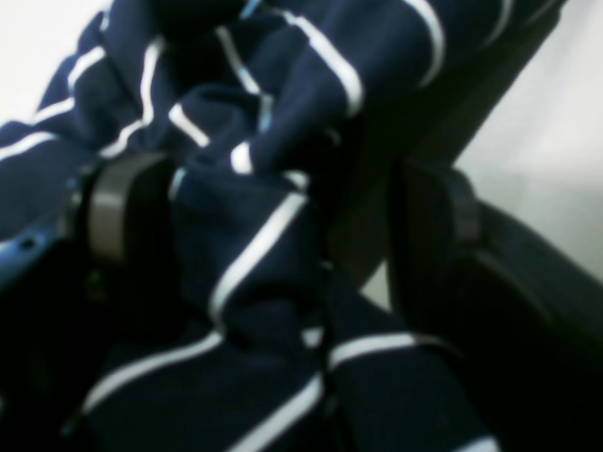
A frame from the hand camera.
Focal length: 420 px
depth reading for the point at x=454, y=4 - 10.5 cm
the point at x=478, y=16 camera distance - 10.7 cm
deeper object, the point at x=538, y=184 vs the point at x=361, y=23 - The point at x=538, y=184
range the point at x=361, y=23 to the point at x=542, y=41 - 6.0 cm
depth reading for the point at x=360, y=161 - 12.8 cm
